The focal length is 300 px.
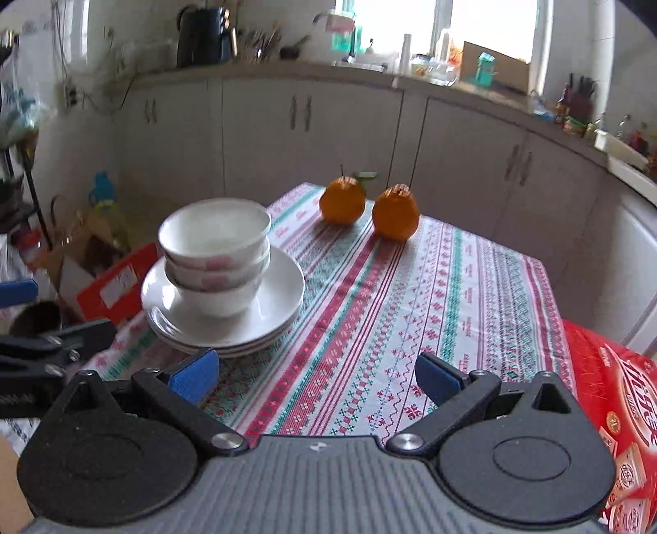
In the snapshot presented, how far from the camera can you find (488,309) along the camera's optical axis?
0.40 m

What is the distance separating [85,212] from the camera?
1097 mm

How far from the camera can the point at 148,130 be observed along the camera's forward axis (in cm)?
129.1

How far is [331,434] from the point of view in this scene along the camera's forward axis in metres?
0.24

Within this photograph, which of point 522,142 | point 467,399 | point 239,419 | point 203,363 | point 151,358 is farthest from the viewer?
point 522,142

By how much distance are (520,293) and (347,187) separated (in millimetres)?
346

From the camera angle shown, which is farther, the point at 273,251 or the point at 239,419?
the point at 273,251

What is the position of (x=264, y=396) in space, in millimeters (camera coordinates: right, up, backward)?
(-50, -107, -270)

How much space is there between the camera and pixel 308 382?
288mm

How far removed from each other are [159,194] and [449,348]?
5.544 ft

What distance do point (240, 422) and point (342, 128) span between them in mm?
1061

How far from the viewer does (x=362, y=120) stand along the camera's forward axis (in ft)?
3.25

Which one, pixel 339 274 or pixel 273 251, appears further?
pixel 339 274

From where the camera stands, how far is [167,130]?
4.131 feet

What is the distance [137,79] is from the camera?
1.09 metres

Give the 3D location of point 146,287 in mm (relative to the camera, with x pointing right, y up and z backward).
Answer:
(-188, -6, -299)

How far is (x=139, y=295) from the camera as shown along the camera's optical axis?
824mm

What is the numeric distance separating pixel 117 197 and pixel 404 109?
1578mm

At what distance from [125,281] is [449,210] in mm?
1136

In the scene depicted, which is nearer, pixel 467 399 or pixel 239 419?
pixel 467 399

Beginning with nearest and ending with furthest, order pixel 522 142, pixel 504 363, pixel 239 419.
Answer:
pixel 239 419, pixel 504 363, pixel 522 142

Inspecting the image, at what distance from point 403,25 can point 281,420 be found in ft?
5.66

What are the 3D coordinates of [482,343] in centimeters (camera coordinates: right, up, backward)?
(20.9, -7.8, -34.4)
